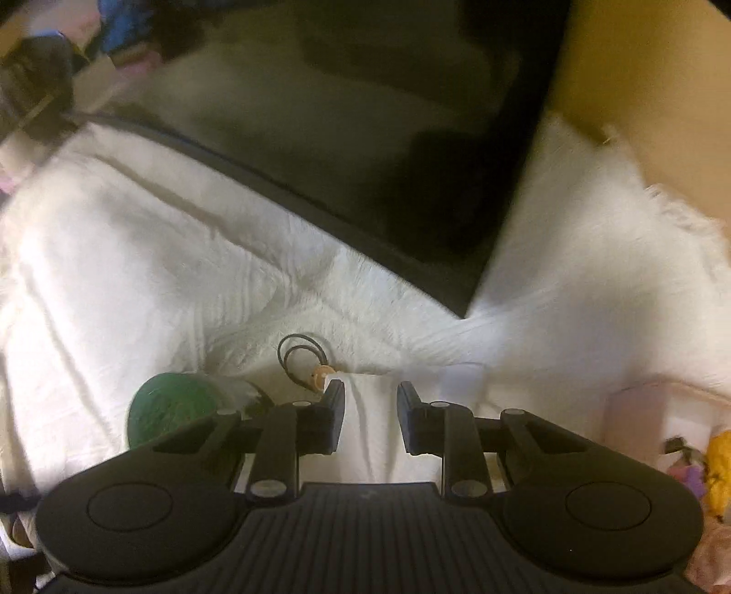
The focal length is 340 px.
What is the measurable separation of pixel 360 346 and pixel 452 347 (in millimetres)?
62

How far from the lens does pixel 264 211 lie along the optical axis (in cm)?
24.8

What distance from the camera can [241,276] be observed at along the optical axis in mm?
224

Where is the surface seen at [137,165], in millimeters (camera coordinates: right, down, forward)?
(-234, -145, 257)

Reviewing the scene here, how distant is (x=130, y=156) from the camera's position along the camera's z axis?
25.9cm

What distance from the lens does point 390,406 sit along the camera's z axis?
215 mm

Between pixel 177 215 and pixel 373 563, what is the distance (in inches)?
11.13

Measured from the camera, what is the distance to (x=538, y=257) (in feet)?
0.622

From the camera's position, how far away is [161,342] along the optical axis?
7.99 inches

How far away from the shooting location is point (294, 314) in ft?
0.759

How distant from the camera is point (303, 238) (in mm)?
241

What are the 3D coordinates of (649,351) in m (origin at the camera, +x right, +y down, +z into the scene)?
(0.181, 0.026, 0.165)

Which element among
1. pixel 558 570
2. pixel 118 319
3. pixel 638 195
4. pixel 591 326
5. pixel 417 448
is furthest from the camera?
pixel 118 319

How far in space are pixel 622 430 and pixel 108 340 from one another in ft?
1.272

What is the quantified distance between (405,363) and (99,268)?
0.894 feet

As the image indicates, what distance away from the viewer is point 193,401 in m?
0.142

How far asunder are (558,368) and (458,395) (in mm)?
72

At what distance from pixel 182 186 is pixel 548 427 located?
1.015 ft

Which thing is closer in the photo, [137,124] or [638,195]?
[638,195]

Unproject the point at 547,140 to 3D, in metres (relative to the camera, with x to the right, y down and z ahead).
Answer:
(0.101, -0.097, 0.158)

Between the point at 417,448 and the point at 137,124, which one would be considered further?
the point at 137,124

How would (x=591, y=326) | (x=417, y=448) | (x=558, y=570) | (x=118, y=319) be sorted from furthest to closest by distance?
(x=118, y=319), (x=591, y=326), (x=417, y=448), (x=558, y=570)

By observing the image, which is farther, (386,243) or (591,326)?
(591,326)
